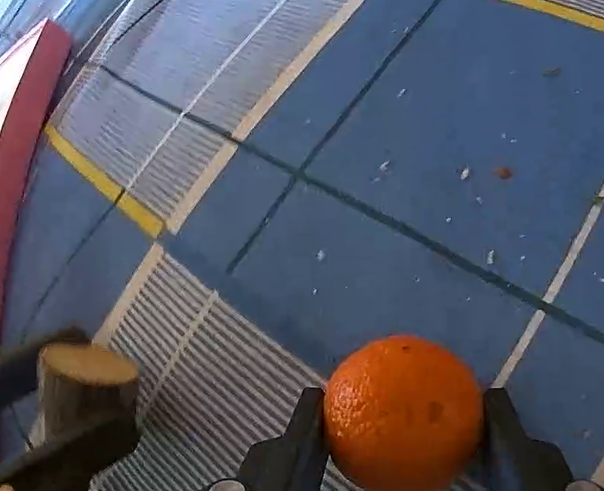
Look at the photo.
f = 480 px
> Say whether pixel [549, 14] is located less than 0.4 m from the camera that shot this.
yep
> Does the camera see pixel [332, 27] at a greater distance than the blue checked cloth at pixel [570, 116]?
yep
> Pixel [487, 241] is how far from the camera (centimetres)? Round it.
13 cm
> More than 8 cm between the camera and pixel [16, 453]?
yep
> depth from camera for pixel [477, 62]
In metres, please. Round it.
0.16 m
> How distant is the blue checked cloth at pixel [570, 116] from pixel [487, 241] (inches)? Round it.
2 in
